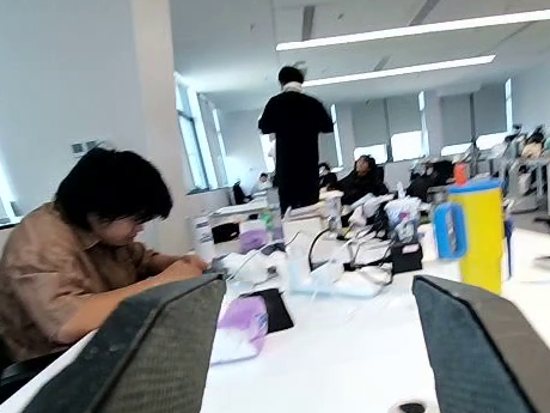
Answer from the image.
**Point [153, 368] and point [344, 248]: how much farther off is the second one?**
Approximately 42.2 inches

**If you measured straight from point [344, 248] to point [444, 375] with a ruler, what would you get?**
Approximately 42.7 inches

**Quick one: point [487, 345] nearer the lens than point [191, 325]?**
Yep

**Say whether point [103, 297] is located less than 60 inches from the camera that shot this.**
Yep

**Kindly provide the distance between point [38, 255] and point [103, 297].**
Approximately 6.7 inches

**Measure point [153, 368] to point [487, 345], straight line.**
Approximately 2.3 inches

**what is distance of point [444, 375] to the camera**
Approximately 2.9 inches

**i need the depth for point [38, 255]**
Approximately 35.0 inches

